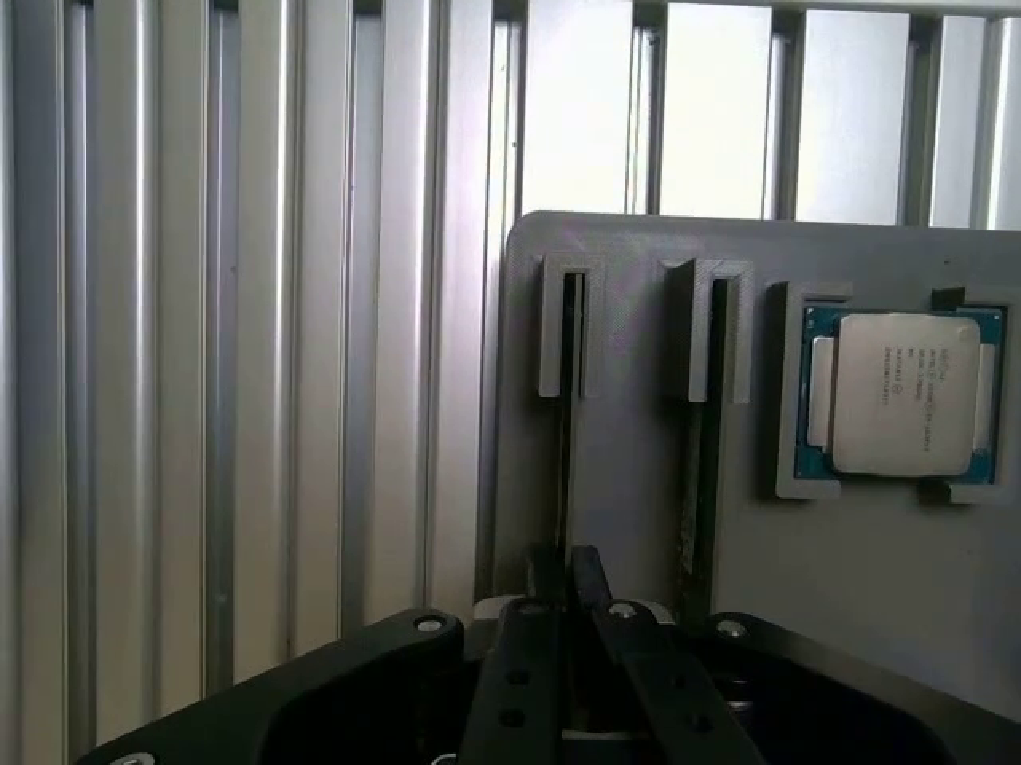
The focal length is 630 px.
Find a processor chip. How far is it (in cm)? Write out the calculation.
Position in the image: (905, 386)
Opposite edges: (900, 476), (910, 315)
Size in pixels = sqrt((910 - 900)^2 + (476 - 315)^2) = 161 px
Physical size: about 4.2 cm
Depth = focal length * physical size / size in pixels = 630 * 4.2 / 161 = 16.4 cm
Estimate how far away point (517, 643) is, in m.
0.098
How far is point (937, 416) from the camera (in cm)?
16.2
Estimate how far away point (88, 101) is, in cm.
17.8
